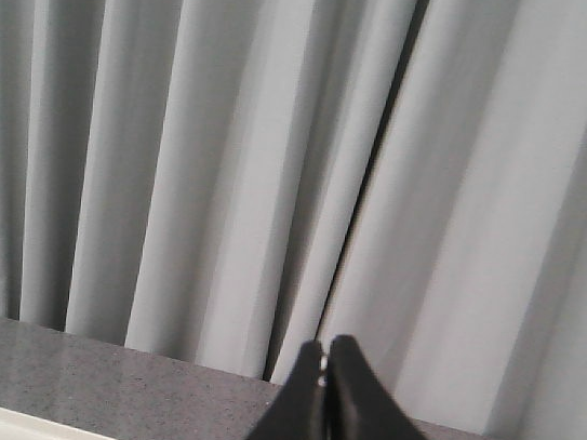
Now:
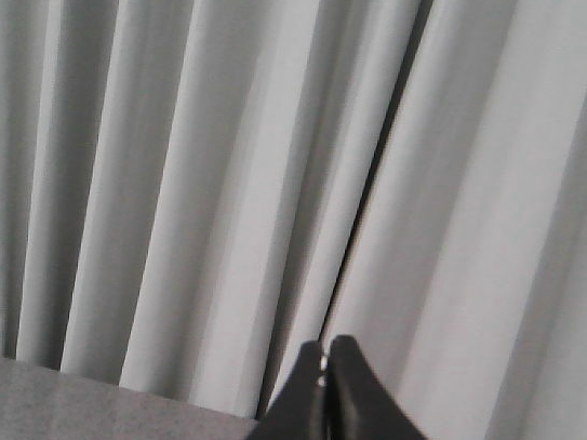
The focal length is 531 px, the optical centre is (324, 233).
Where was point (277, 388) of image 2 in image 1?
[284, 350]
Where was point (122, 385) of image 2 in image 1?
[127, 346]
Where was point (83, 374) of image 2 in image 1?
[88, 335]
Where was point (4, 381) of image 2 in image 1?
[8, 342]
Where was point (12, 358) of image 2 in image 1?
[15, 319]
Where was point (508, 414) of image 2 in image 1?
[519, 376]
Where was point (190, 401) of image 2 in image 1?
[197, 362]
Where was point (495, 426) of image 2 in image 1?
[505, 388]
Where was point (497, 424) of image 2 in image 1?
[508, 386]
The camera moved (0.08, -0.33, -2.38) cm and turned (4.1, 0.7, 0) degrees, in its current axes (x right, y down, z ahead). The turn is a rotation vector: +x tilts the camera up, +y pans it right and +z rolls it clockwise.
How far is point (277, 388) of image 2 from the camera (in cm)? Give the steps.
In image 1: (284, 350)
Lens distortion: small
With the camera's turn undone = (284, 350) rotated by (-4.1, -0.7, 0) degrees = (277, 391)
Parallax in y = 391 - 388 = 3 px, too small to triangulate
Depth by eye ≈ 69.8 cm
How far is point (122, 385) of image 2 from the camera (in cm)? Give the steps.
In image 1: (127, 346)
Lens distortion: small
With the camera's turn undone = (127, 346) rotated by (-4.1, -0.7, 0) degrees = (116, 387)
Parallax in x = 116 - 122 = -6 px, too small to triangulate
Depth by eye ≈ 71.6 cm
